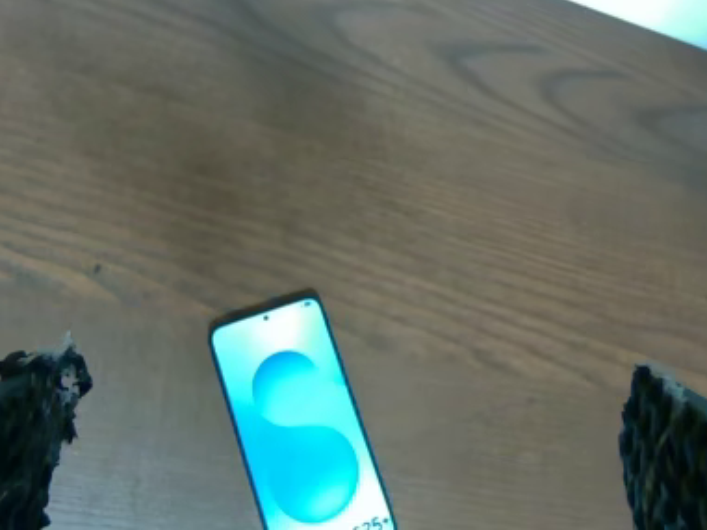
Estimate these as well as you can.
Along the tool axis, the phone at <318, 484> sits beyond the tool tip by 0.177 metres.
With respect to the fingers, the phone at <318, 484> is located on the left.
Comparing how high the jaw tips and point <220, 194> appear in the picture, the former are lower.
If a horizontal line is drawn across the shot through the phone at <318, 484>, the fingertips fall above it.
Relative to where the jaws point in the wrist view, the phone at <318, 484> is 0.242 metres down.
